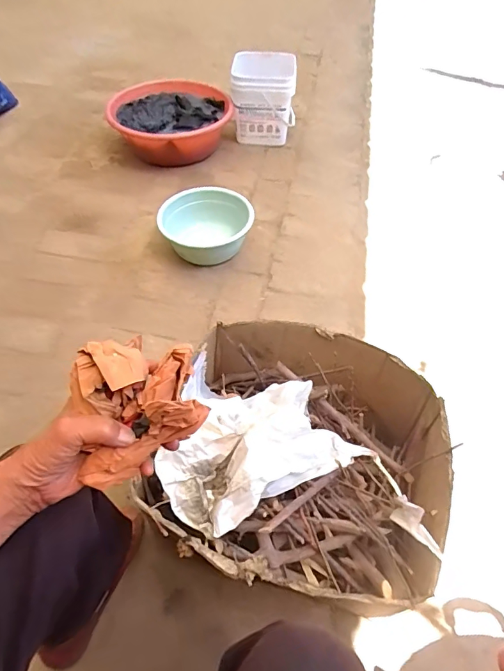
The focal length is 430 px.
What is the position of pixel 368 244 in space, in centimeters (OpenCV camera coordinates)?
(35.7, -27.8, 129.9)

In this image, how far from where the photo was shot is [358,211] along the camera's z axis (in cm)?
143.8

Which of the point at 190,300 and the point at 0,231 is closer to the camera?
the point at 190,300

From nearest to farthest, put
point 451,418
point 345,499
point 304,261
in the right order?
1. point 345,499
2. point 451,418
3. point 304,261

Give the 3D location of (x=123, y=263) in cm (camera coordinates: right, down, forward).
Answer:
(-38.3, -21.4, 126.4)

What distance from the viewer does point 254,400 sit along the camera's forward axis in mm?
761

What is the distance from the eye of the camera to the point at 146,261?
1.290 metres

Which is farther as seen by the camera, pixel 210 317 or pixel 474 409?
pixel 210 317

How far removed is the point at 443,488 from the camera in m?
0.634

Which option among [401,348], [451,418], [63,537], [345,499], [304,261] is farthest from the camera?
[304,261]

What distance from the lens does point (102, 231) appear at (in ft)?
4.483

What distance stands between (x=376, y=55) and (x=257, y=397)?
7.123ft

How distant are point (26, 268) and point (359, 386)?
0.992 meters

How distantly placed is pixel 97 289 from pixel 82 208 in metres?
0.425

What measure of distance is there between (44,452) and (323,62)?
241.1 centimetres

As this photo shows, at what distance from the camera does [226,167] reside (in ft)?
5.090

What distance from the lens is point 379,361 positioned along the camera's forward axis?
79.0 centimetres

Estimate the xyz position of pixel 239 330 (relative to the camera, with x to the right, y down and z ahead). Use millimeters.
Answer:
(-24, -9, 824)

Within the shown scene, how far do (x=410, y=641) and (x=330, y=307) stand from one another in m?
0.722

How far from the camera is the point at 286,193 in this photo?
1.471 meters

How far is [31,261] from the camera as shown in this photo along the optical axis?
1256 millimetres

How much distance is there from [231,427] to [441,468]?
32.6cm

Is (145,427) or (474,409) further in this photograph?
(474,409)
